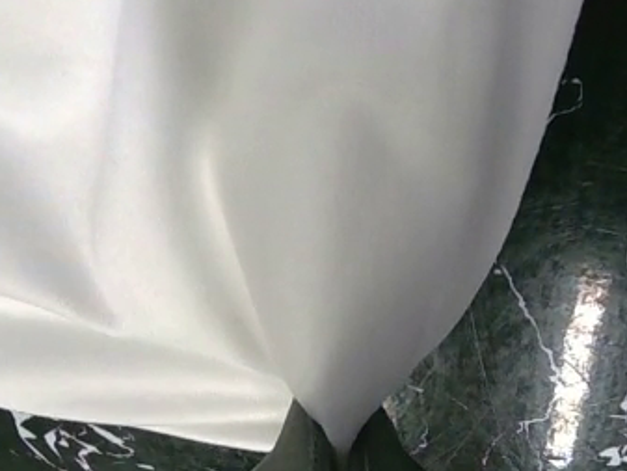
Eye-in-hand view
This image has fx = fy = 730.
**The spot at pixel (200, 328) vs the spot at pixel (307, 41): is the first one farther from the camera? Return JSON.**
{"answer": true}

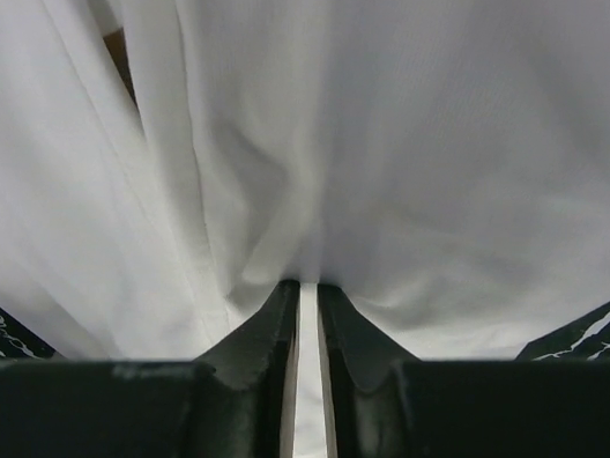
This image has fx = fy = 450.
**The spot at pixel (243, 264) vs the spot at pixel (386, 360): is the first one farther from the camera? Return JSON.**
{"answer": true}

